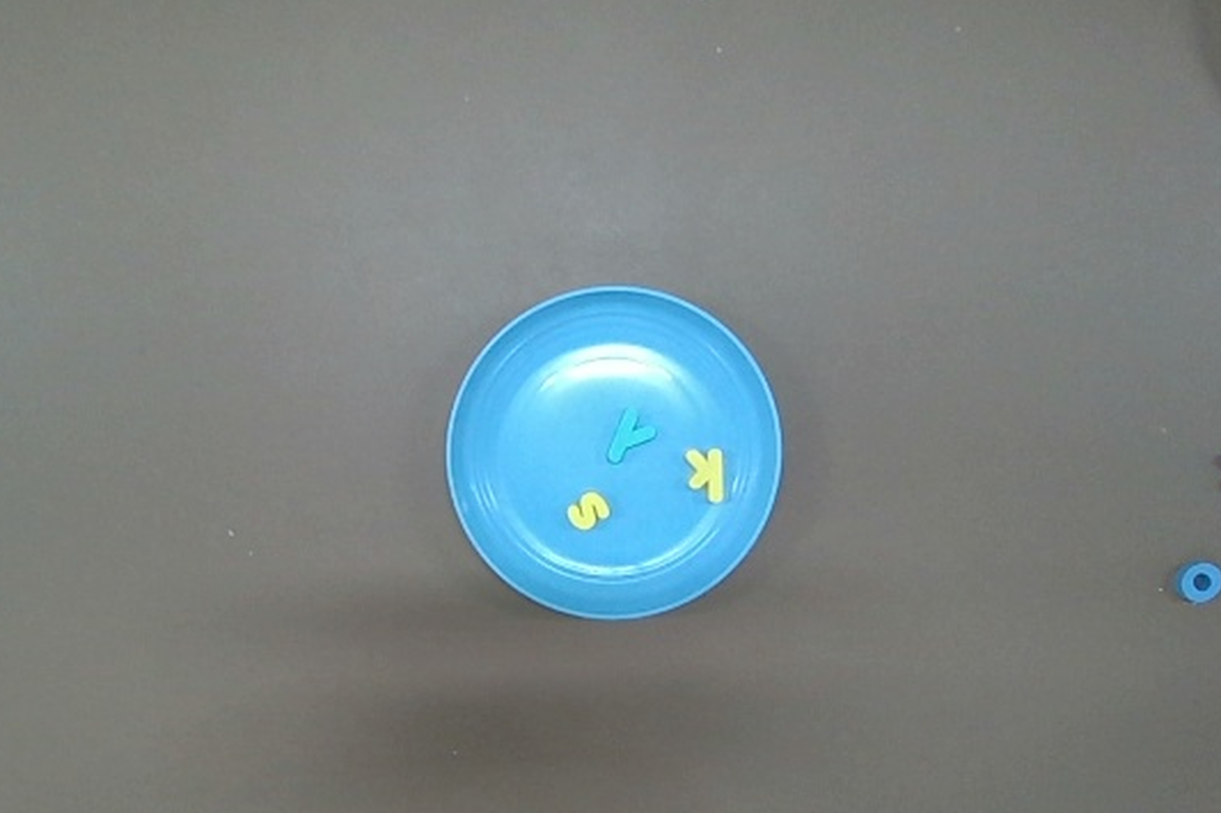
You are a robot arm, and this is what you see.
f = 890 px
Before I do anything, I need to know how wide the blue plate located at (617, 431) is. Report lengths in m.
~0.197 m
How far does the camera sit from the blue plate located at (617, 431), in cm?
~53.9 cm
